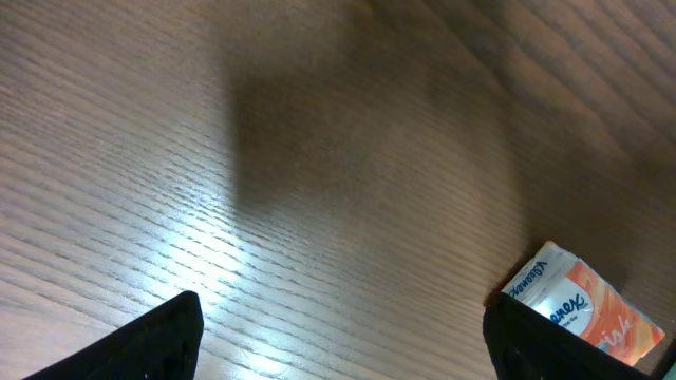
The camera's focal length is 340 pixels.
<question>Am I right that the surface at <136, 325> is closer to the camera than the surface at <489, 19>, or not?
Options: Yes | No</question>
<answer>Yes</answer>
<question>How much distance separates the camera from the surface at <273, 288>?
Options: 166 millimeters | 77 millimeters</question>
<answer>166 millimeters</answer>
<question>What's the camera's distance to the surface at <584, 36>?
Options: 300 millimeters | 166 millimeters</question>
<answer>166 millimeters</answer>
<question>What distance separates the surface at <584, 36> from the surface at <489, 19>?
Options: 80 millimeters | 51 millimeters</question>
<answer>51 millimeters</answer>
<question>Camera-to-surface at <416, 67> range?
Options: 98 millimeters | 61 millimeters | 157 millimeters | 38 millimeters</question>
<answer>157 millimeters</answer>
<question>distance between the surface at <136, 325> and the surface at <273, 288>?
Options: 164 millimeters | 480 millimeters | 280 millimeters | 95 millimeters</question>
<answer>95 millimeters</answer>
<question>Tell me how far into the scene the surface at <354, 112> sits, measured from the camera.
Options: 156 millimeters | 569 millimeters | 298 millimeters | 82 millimeters</question>
<answer>156 millimeters</answer>
<question>How far is the surface at <354, 112> from the surface at <21, 112>?
Options: 72 millimeters | 136 millimeters</question>
<answer>136 millimeters</answer>
